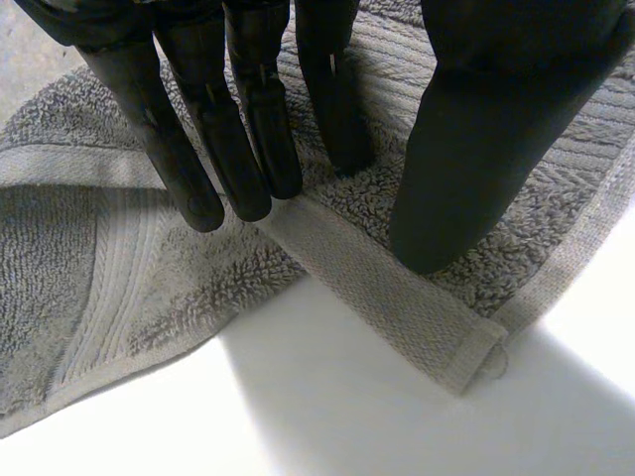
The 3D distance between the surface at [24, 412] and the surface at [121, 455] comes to five centimetres.
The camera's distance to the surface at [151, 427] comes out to thirteen centimetres.
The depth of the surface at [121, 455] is twelve centimetres.
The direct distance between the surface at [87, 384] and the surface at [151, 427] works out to three centimetres.
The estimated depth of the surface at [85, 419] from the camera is fourteen centimetres.
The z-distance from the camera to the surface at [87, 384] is fourteen centimetres.
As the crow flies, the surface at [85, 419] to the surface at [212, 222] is eight centimetres.
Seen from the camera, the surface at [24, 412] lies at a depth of fourteen centimetres.
